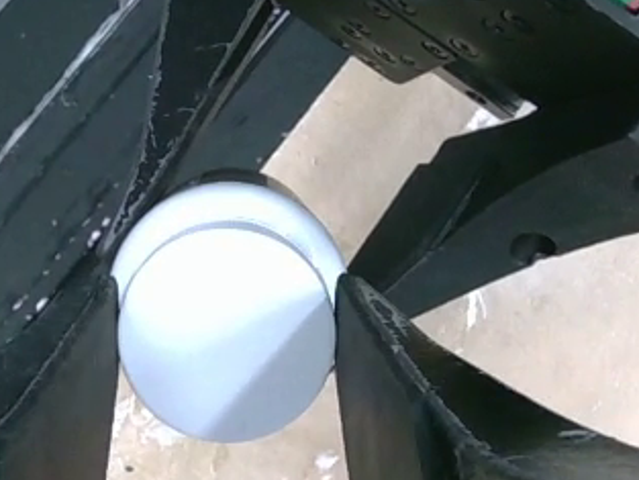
Nearer to camera: the spot at pixel x=33, y=452, or the cap at x=223, y=333? Tell me briefly.

Should be the spot at pixel x=33, y=452.

Assess if the spot at pixel x=225, y=389 is at a larger distance from the camera than the spot at pixel x=441, y=207.

No.

How far from the camera would you say the spot at pixel x=284, y=329 is? Tell me briefly.

13.9 centimetres.

Distance between the cap at x=223, y=333 and the spot at pixel x=441, y=207 please
Tell me briefly.

They're about 6.0 centimetres apart.

From the camera's point of view, is the spot at pixel x=350, y=423 or the spot at pixel x=488, y=190 farther away? Tell me briefly.

Probably the spot at pixel x=488, y=190.

Let me know the depth of the spot at pixel x=552, y=152. Tell me briefly.

14.2 centimetres from the camera.

Please estimate how far the spot at pixel x=284, y=329 lies from the spot at pixel x=552, y=152. Tell me briefly.

About 5.5 centimetres, straight-line.

What's the straight distance from the spot at pixel x=350, y=423 over to the spot at pixel x=488, y=190? Tell me briefly.

roughly 5.4 centimetres

